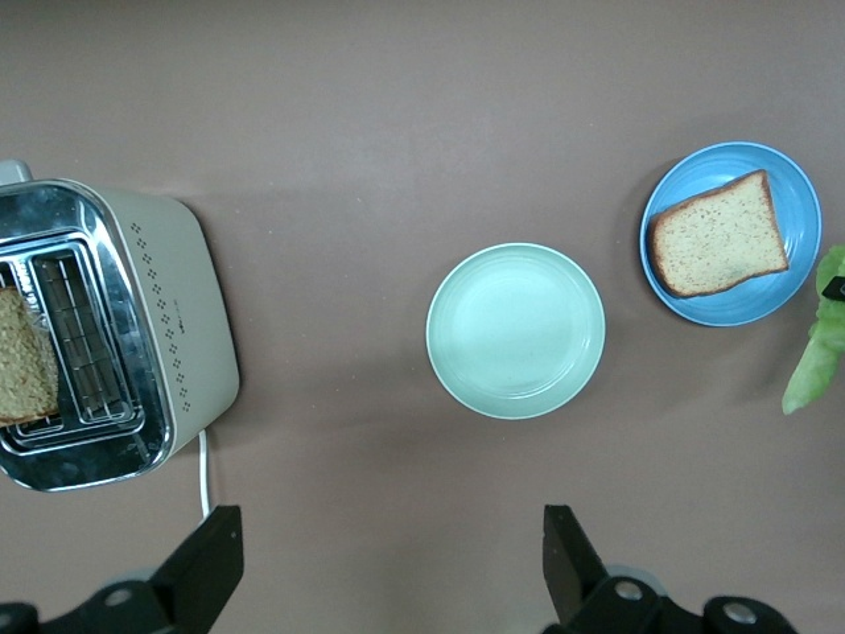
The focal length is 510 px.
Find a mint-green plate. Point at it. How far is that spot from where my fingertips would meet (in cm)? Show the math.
Where the fingertips would meet: at (394, 516), depth ≈ 16.4 cm
Mint-green plate: at (515, 329), depth ≈ 58.7 cm
Ahead = object depth - fingertip depth = 58.7 - 16.4 = 42.3 cm
Right of the fingertips ≈ 11.2 cm
Down from the fingertips ≈ -5.4 cm
Total distance = √(ahead² + right² + down²) = √(42.3² + 11.2² + (-5.4)²) = 44.1 cm
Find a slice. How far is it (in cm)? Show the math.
Pixel: (714, 241)
Opposite edges: (651, 260), (775, 219)
Span in the image = √((775 - 651)² + (260 - 219)²) = 131 px
True span ≈ 14.3 cm
Depth = focal length × true span / span in the image = 510 × 14.3 / 131 = 55.7 cm
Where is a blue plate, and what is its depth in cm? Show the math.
Pixel: (705, 171)
Opposite edges: (730, 143), (730, 325)
Span in the image = 325 - 143 = 182 px
True span ≈ 20.0 cm
Depth = focal length × true span / span in the image = 510 × 20.0 / 182 = 56.0 cm
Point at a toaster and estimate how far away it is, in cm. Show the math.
Pixel: (110, 267)
Opposite edges: (119, 190), (119, 480)
Span in the image = 480 - 190 = 290 px
True span ≈ 24.2 cm
Depth = focal length × true span / span in the image = 510 × 24.2 / 290 = 42.6 cm
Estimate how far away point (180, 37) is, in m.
0.539
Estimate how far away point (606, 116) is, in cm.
55.8
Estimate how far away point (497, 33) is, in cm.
54.3
